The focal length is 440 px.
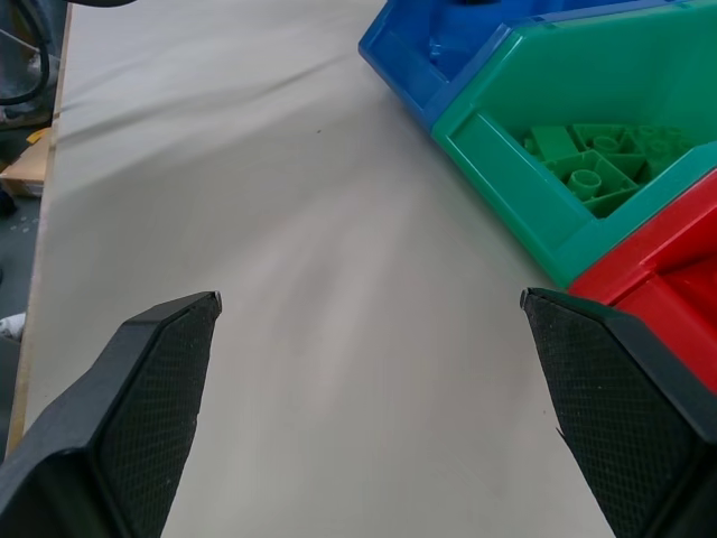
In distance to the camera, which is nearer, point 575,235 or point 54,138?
point 575,235

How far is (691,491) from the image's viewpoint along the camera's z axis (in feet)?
0.187

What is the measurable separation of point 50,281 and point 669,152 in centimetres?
33.4

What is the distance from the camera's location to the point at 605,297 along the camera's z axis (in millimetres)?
157

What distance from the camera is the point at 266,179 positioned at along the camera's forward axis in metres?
0.277

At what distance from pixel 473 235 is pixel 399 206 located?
46 millimetres

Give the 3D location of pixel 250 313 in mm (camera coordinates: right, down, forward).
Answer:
(-48, 21, 208)

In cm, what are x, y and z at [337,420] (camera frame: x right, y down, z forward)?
(-0.6, 5.9, 17.1)

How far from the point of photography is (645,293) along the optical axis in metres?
0.149

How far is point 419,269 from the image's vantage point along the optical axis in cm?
22.2

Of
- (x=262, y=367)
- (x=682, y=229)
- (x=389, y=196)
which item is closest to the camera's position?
(x=682, y=229)

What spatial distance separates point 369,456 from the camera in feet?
0.528

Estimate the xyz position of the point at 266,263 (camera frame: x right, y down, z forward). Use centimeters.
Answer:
(-4.5, -0.2, 22.9)

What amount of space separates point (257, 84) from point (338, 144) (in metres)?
0.113

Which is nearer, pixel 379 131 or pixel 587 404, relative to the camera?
pixel 587 404

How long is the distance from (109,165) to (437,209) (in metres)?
0.216

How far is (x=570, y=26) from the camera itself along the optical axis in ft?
0.722

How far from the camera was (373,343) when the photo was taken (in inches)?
7.69

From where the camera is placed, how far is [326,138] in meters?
0.308

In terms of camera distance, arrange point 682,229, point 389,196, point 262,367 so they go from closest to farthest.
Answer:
point 682,229, point 262,367, point 389,196

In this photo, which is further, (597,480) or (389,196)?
(389,196)

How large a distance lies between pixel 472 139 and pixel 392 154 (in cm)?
7.3

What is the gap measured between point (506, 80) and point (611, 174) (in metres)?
0.071
